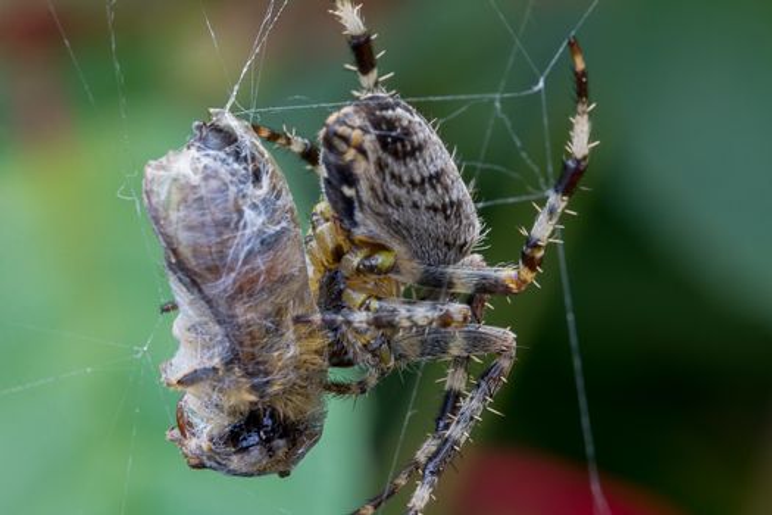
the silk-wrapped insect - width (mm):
5
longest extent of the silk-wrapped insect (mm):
13
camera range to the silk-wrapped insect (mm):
53
